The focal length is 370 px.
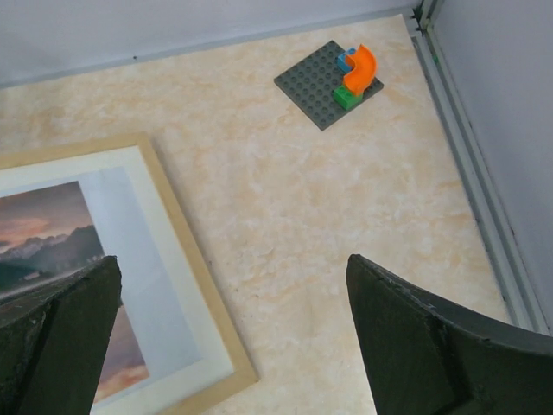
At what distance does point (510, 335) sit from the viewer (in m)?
0.077

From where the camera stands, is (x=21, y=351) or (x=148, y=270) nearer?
(x=21, y=351)

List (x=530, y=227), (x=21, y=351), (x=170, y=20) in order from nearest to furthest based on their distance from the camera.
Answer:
1. (x=21, y=351)
2. (x=530, y=227)
3. (x=170, y=20)

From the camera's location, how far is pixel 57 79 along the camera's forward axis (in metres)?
0.679

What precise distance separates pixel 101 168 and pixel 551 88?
23.27 inches

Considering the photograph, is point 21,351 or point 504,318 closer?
point 21,351

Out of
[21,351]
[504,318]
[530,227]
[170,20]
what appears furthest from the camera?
[170,20]

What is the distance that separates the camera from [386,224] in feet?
1.798

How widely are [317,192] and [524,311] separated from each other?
0.312 meters

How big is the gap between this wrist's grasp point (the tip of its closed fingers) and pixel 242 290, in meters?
0.388

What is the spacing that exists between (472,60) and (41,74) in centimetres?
76.8

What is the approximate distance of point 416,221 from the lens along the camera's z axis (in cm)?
54.7

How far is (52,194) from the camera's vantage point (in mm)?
489

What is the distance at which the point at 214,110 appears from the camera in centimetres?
63.3

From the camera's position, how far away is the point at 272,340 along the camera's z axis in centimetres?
49.8

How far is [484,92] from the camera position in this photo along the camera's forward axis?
58.8 cm

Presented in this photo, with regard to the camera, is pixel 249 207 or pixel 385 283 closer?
pixel 385 283

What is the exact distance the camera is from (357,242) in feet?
1.772

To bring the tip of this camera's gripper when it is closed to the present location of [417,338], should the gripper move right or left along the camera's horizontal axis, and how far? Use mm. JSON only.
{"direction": "right", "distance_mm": 51}

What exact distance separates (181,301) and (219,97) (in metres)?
0.353

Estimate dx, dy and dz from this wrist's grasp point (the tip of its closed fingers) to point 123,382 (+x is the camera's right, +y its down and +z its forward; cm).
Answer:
(-16.0, 18.1, 26.6)

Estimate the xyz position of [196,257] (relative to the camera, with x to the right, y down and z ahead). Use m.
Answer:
(-0.114, 0.070, 0.521)

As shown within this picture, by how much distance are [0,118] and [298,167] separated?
0.567 meters

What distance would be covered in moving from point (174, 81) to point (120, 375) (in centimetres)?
48.8

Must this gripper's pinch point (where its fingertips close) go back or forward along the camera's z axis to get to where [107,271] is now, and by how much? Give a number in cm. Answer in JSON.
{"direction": "back", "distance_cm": 2.2}

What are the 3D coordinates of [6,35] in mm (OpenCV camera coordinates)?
(-473, -301, 609)

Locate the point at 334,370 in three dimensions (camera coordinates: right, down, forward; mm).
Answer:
(73, 208, 482)
